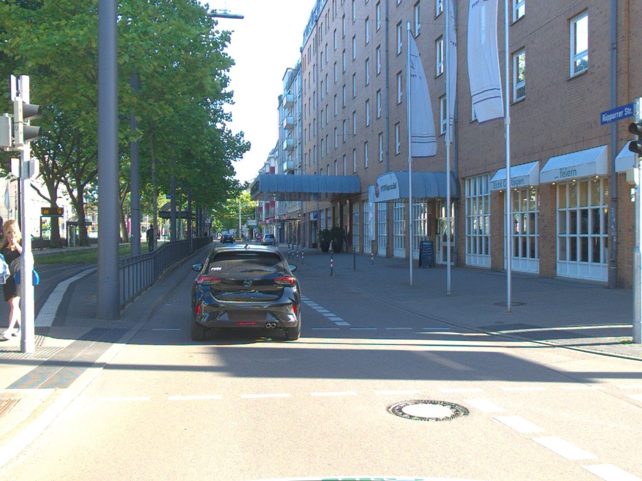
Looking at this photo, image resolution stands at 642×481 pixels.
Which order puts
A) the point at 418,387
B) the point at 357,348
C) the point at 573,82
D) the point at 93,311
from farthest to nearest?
the point at 573,82, the point at 93,311, the point at 357,348, the point at 418,387

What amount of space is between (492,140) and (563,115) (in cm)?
525

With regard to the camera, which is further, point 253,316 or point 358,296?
point 358,296

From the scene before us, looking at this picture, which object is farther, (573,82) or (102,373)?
(573,82)

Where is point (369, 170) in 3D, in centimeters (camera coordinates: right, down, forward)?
(341, -469, 4522)

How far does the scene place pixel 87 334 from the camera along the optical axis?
10.1 meters

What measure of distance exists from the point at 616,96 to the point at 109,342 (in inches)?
566

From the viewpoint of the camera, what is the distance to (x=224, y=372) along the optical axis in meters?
7.67

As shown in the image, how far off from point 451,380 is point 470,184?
72.5 ft

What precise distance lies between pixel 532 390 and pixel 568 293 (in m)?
9.95

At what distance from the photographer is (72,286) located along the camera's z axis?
1748 centimetres

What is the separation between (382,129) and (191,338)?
33.8m

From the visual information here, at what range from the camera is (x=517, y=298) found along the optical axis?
1564 cm

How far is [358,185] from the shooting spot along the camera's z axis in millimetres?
47696

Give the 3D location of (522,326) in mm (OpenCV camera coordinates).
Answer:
(3609, 1470, 11514)

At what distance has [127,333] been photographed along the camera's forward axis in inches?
410

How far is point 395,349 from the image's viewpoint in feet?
30.5

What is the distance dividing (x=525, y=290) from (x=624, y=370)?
9448mm

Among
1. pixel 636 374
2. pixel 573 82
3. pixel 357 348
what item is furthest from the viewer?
pixel 573 82

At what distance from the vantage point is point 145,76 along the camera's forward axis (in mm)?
16247

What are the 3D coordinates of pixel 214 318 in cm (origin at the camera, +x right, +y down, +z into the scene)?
(-150, 105, 921)

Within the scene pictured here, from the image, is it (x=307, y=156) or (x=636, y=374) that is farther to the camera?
(x=307, y=156)

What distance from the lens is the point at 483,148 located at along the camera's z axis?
1025 inches
